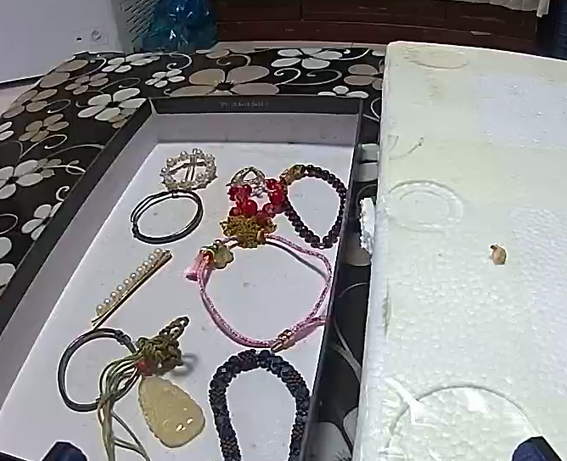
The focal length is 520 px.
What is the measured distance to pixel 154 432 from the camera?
21.6cm

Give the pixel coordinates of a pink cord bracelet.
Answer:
[266, 290]

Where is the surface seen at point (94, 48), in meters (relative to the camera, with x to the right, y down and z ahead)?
(-0.648, -0.646, 1.660)

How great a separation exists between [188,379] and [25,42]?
1.860 meters

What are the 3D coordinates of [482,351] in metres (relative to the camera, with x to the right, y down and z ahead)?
(0.053, 0.031, 0.130)

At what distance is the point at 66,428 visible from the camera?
0.221 m

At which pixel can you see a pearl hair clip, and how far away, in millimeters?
(131, 286), 286 millimeters

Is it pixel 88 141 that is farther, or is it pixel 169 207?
pixel 88 141

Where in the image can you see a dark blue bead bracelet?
(260,417)

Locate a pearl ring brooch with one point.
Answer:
(186, 166)

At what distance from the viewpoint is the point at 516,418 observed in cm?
11.4

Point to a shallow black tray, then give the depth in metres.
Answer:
(30, 290), 0.264 metres

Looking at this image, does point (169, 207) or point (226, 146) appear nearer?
point (169, 207)

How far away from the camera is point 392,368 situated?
0.130 meters

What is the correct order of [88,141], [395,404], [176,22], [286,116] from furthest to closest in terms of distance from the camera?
1. [176,22]
2. [88,141]
3. [286,116]
4. [395,404]

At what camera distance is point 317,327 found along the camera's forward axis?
25.6 centimetres

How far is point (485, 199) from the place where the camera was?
17.8 cm

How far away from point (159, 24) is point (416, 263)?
1851 mm

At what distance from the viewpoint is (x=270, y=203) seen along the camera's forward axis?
334mm

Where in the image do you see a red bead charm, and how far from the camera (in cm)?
[255, 196], 34.4 cm

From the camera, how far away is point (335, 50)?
549mm

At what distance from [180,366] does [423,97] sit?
175 millimetres

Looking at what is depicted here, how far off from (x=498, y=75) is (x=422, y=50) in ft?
0.165
